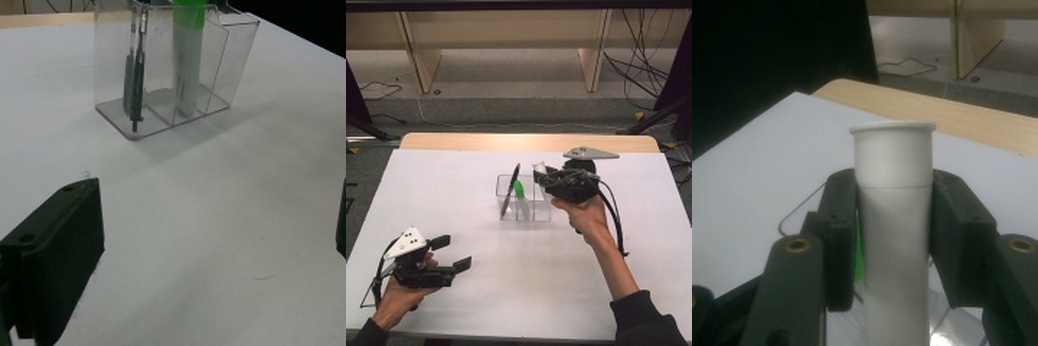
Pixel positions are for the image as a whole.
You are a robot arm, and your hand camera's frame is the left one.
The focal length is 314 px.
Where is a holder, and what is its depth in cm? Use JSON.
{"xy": [168, 64], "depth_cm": 22.1}
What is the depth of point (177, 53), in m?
0.222
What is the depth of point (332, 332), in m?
0.166
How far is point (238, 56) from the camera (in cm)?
27.5
